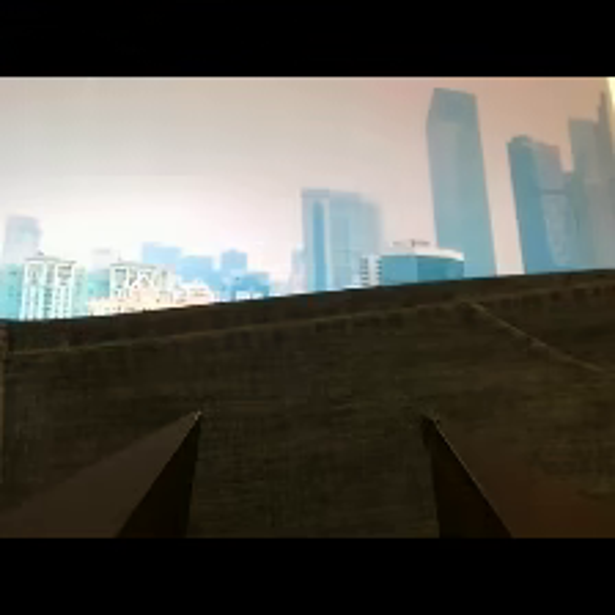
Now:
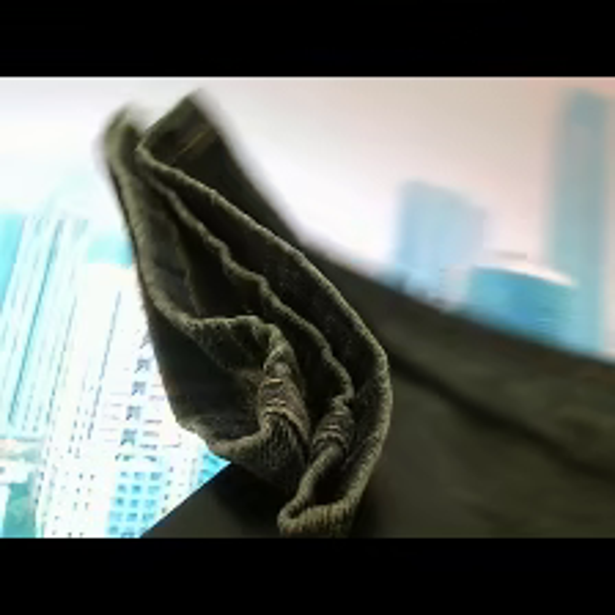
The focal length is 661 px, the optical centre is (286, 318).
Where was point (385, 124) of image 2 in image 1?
[271, 129]
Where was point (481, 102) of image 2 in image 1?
[357, 97]
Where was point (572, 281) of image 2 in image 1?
[454, 246]
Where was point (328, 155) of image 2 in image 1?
[221, 163]
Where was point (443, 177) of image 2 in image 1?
[329, 168]
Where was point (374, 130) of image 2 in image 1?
[261, 135]
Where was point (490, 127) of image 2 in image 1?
[366, 118]
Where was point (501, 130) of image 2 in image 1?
[377, 119]
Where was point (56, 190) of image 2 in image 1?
out of view
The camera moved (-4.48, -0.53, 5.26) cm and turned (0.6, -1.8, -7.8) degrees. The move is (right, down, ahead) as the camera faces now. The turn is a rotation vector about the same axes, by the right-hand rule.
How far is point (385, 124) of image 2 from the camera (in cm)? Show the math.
Match in image 1: (271, 129)
Lens distortion: small
Without the rotation = (271, 129) rotated by (-0.6, 1.8, 7.8) degrees = (317, 137)
Disparity in x = 317 - 385 = -68 px
Pixels from centre = 317 - 286 = 31 px
Depth = (focal length · move right - pixels from centre · move ahead) / disparity = (661 · (-4.48) - 31 · 5.26) / (-68) = (-2961.28 - 163.06) / (-68) = -3124.34 / (-68) = 45.9 cm
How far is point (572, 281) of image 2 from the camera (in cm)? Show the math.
Match in image 1: (454, 246)
Lens distortion: small
Without the rotation = (454, 246) rotated by (-0.6, 1.8, 7.8) degrees = (484, 277)
Disparity in x = 484 - 572 = -88 px
Pixels from centre = 484 - 286 = 198 px
Depth = (focal length · move right - pixels from centre · move ahead) / disparity = (661 · (-4.48) - 198 · 5.26) / (-88) = (-2961.28 - 1041.48) / (-88) = -4002.76 / (-88) = 45.5 cm
